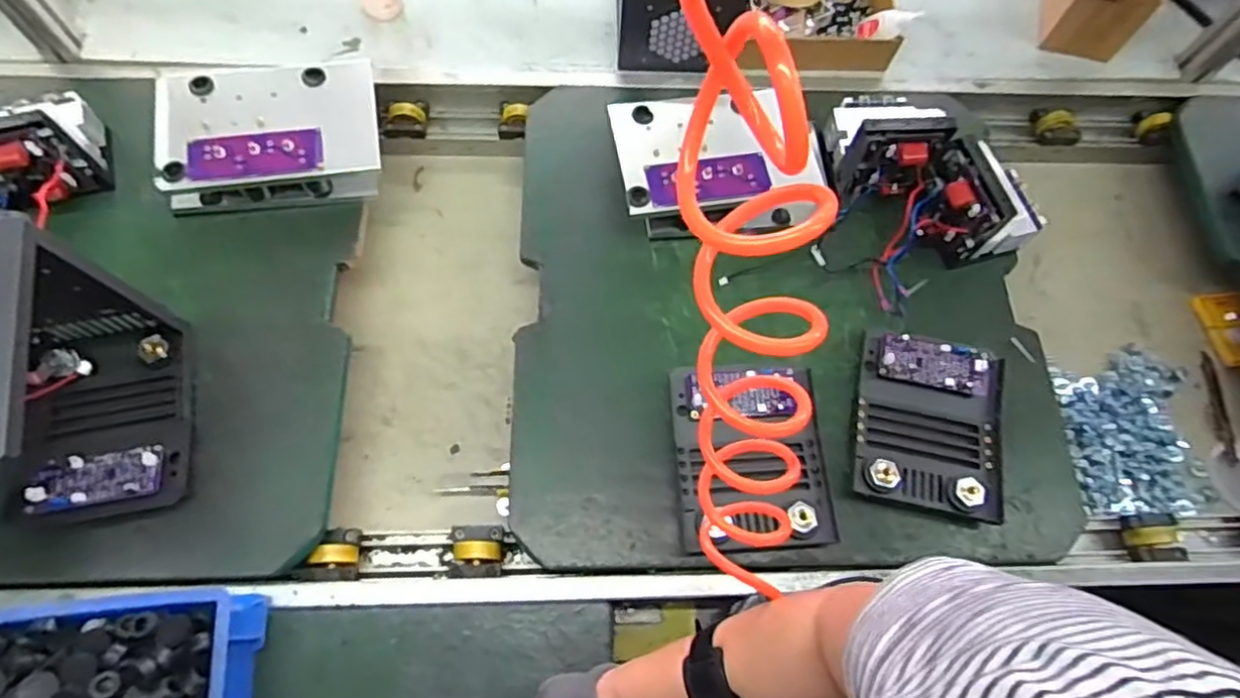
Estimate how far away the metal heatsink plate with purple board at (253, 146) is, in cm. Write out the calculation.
Edge pixels: (154, 146), (378, 129)
True size ≈ 25.7 cm
Size in pixels = √((378 - 154)² + (146 - 129)²) = 225 px
Focal length ≈ 680 px
Distance = focal length · true size / size in pixels = 680 · 25.7 / 225 = 77.7 cm
